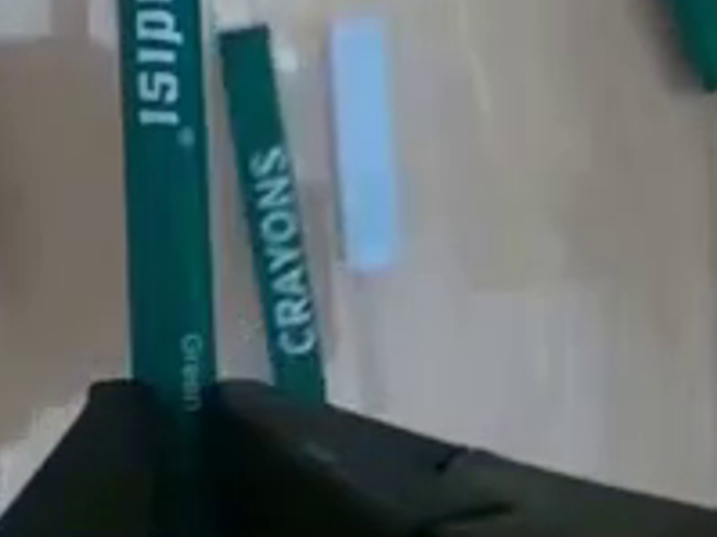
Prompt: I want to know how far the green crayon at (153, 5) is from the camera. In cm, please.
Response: Approximately 9.7 cm.

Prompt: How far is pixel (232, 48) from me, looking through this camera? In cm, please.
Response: Approximately 18.7 cm.

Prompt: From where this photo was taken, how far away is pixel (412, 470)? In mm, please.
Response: Approximately 78 mm.

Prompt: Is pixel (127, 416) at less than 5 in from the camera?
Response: Yep.

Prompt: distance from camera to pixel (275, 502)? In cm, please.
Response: Approximately 8.4 cm.

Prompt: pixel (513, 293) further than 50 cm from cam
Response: Nope.

